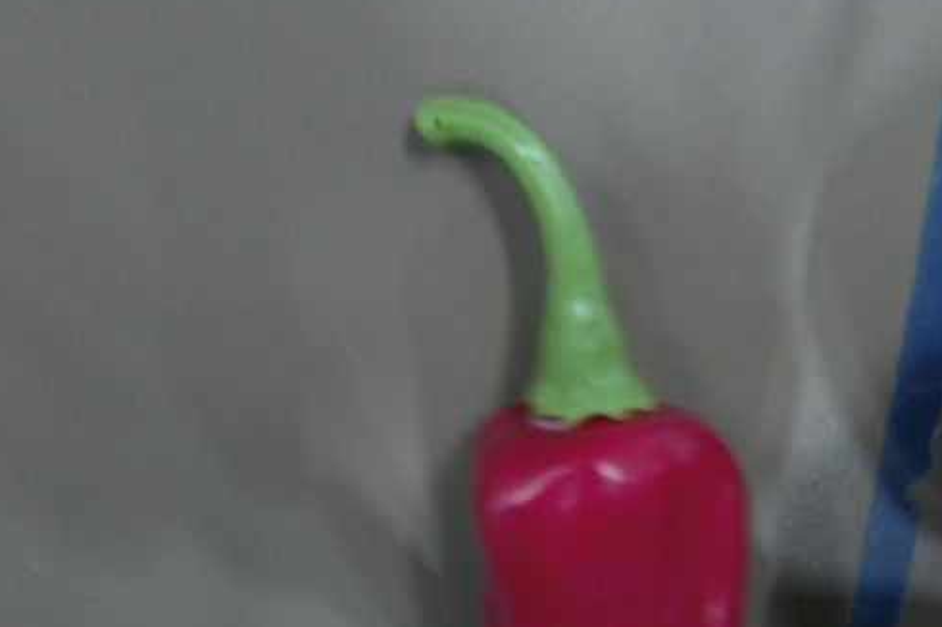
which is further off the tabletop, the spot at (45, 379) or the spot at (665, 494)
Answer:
The spot at (665, 494).
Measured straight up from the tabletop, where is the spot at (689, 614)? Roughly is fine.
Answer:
29 mm.
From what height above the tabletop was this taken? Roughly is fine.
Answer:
135 mm.
